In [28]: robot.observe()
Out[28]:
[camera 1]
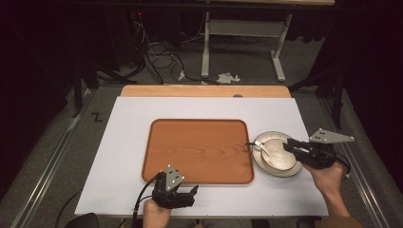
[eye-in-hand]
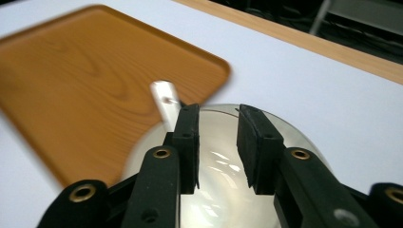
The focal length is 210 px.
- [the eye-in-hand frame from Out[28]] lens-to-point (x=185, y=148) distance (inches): 3.0
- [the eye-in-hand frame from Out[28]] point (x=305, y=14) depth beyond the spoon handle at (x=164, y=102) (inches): 38.8
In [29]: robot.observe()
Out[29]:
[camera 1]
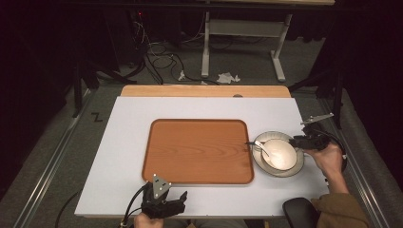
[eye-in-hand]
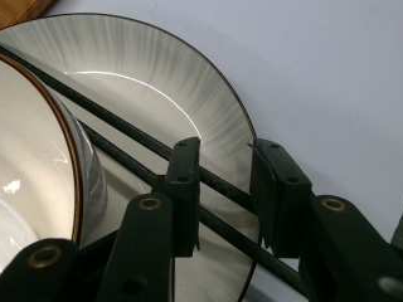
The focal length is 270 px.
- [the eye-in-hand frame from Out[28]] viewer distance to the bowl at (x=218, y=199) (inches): 6.9
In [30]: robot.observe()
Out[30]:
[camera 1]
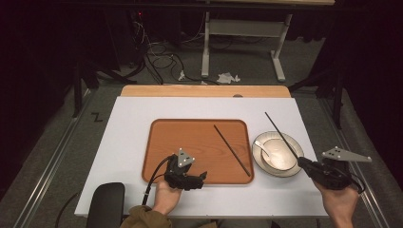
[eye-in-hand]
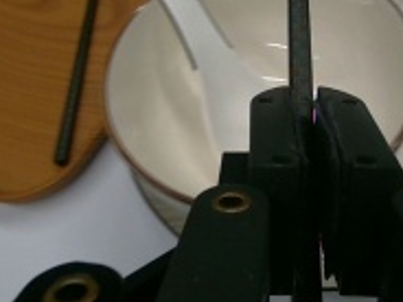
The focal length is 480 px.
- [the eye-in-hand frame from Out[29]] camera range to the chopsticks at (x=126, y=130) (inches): 5.6
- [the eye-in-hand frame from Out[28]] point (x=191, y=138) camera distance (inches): 2.9
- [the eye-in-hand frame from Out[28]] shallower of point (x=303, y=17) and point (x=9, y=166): point (x=9, y=166)
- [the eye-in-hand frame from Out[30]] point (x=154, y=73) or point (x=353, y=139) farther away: point (x=154, y=73)
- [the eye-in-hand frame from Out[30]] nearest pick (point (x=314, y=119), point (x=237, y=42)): point (x=314, y=119)
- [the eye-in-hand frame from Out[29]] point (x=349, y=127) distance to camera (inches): 6.2
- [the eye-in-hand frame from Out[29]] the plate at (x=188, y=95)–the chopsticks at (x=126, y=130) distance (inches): 1.5
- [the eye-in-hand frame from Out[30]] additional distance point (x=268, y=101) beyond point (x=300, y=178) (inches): 0.8
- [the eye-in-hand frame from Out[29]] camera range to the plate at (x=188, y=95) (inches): 5.5
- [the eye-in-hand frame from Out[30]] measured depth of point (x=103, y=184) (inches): 9.5
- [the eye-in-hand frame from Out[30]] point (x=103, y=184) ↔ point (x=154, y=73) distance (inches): 2.9
